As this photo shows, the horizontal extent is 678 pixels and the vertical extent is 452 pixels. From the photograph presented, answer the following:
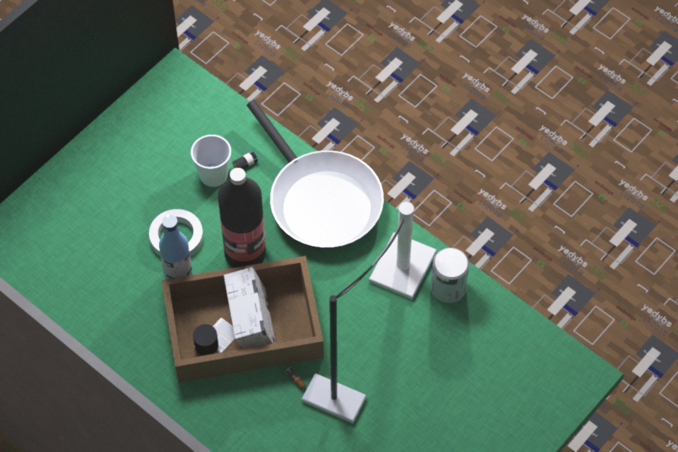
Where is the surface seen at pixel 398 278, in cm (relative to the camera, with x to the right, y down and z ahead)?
(12.5, 11.0, 369.7)

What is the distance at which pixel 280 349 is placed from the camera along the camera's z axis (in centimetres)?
355.1

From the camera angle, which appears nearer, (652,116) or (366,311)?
(366,311)

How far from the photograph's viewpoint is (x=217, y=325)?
365.4 centimetres

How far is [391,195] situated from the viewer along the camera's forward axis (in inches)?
181.77

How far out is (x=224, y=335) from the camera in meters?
3.643

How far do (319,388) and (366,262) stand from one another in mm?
315

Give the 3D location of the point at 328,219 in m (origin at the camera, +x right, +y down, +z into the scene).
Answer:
(-0.022, -0.014, 3.783)

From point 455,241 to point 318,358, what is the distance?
101.5 centimetres

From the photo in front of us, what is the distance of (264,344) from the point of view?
140.84 inches

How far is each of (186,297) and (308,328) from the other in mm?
265

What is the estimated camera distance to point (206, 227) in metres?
3.777

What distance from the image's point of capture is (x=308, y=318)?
3664mm

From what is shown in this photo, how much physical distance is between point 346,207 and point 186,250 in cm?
39.3

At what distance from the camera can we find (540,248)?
4.536 metres
